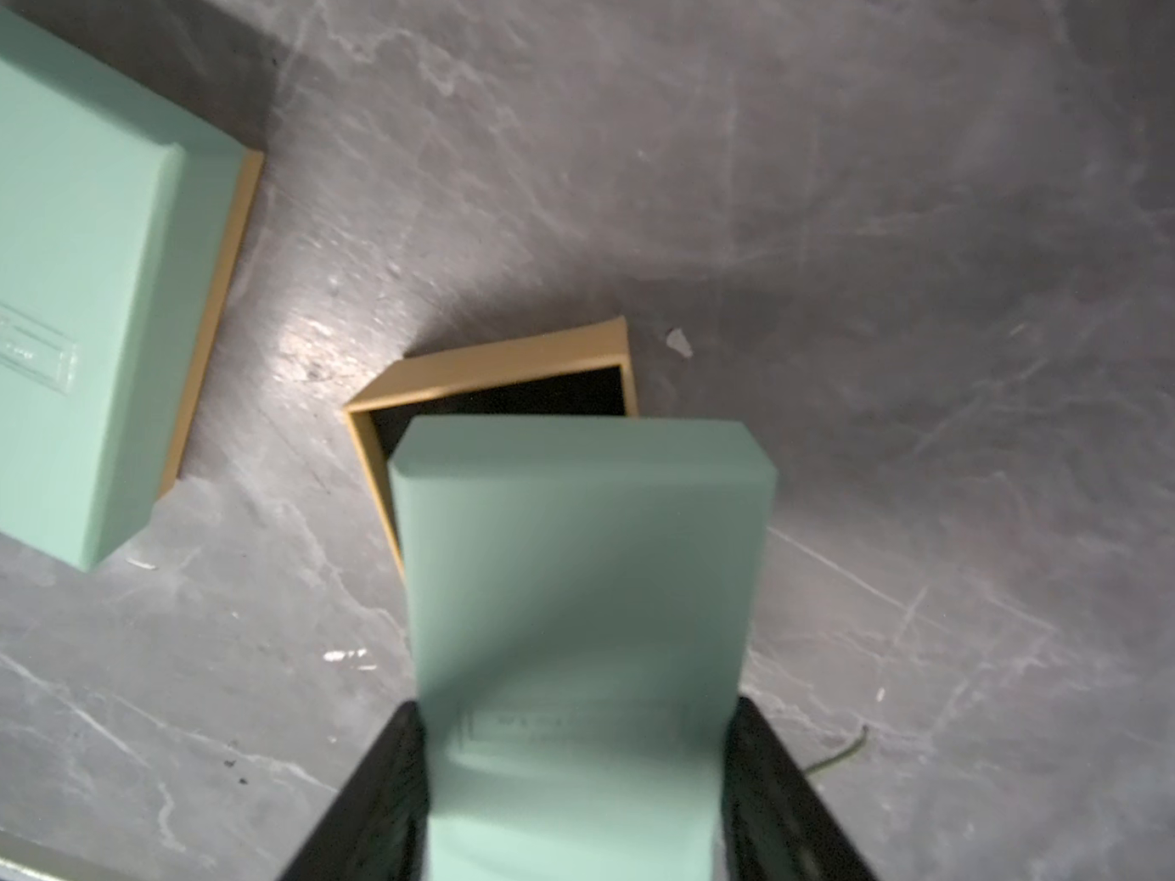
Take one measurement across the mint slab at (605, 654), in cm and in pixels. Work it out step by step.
Physical span ≈ 4.8 cm
Edges: (413, 653), (743, 656)
Span in the image = √((743 - 413)² + (656 - 653)²) = 330 px
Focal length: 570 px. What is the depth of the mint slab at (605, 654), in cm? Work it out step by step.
Distance = focal length × physical span / span in the image = 570 × 4.8 / 330 = 8.3 cm
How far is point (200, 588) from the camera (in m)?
0.14
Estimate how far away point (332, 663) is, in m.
0.15
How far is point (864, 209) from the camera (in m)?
0.10
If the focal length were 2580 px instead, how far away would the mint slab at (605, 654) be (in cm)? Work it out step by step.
Distance = focal length × physical span / span in the image = 2580 × 4.8 / 330 = 37.5 cm
